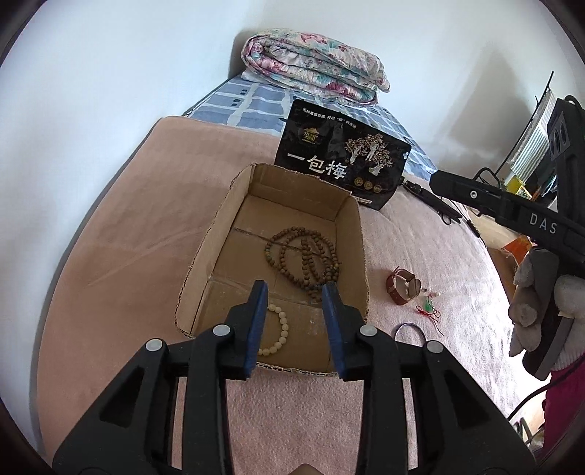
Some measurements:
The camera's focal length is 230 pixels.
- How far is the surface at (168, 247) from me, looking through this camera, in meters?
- approximately 0.261 m
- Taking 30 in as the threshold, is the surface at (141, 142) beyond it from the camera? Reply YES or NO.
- NO
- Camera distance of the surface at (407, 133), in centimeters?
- approximately 107.3 cm
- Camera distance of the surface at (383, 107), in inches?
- approximately 53.9 in
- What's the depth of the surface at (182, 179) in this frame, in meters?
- approximately 0.345 m
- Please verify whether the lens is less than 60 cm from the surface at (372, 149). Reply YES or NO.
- YES
